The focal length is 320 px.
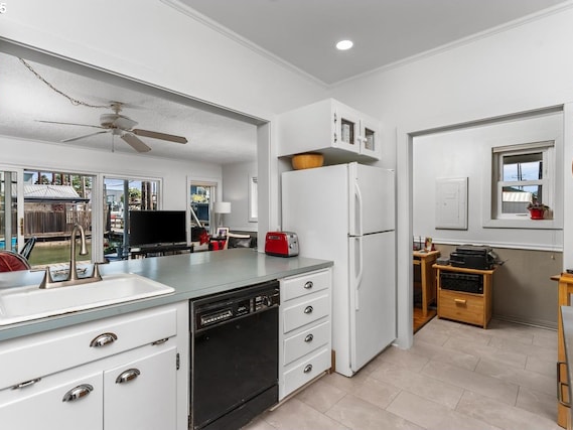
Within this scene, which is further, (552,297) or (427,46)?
(552,297)

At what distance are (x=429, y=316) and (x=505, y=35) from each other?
2.78 m

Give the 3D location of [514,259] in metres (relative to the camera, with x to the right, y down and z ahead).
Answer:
(2.48, 0.48, 3.49)

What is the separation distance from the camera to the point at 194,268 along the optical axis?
81.4 inches

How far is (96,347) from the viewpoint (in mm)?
1200

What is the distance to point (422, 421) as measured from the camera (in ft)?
6.02

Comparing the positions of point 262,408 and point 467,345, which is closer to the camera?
point 262,408

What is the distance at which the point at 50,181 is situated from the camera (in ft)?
17.4

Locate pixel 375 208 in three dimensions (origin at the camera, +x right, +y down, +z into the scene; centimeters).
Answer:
(69, -5, 247)

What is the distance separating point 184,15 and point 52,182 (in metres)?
4.71

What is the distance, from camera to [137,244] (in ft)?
19.6

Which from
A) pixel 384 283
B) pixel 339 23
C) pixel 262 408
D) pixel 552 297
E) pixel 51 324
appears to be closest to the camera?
pixel 51 324

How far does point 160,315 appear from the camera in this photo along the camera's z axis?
1379 millimetres

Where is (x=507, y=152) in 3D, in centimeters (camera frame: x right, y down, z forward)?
(249, -70, 362)

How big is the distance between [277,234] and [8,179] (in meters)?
4.78

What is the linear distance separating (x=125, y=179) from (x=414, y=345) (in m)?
5.67

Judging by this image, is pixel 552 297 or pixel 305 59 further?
pixel 552 297

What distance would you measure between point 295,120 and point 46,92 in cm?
262

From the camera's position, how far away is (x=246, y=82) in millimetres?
2484

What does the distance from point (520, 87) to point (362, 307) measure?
1.94 meters

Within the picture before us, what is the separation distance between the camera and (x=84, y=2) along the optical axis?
5.26 ft

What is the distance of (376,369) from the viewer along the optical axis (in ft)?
8.03

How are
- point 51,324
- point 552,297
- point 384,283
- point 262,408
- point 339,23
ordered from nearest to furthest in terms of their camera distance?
point 51,324, point 262,408, point 339,23, point 384,283, point 552,297
